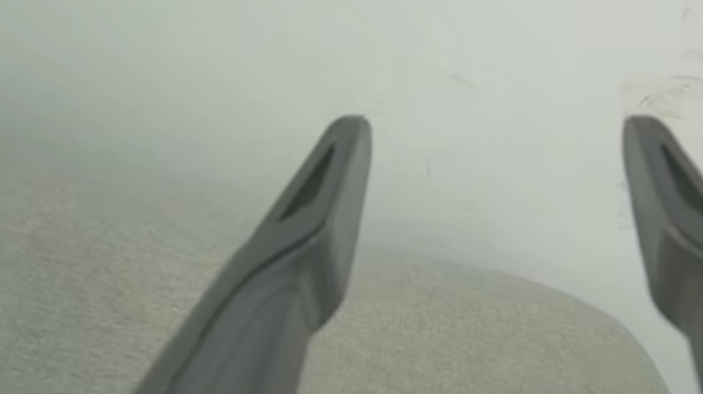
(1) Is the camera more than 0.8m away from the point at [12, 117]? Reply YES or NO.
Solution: NO.
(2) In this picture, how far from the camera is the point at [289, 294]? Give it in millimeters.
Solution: 87mm.
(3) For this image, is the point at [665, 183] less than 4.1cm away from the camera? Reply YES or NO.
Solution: NO.
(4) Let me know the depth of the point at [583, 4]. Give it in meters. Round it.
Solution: 0.50m.
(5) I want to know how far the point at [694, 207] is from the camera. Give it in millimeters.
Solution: 81mm.
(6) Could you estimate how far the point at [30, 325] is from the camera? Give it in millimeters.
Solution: 344mm.
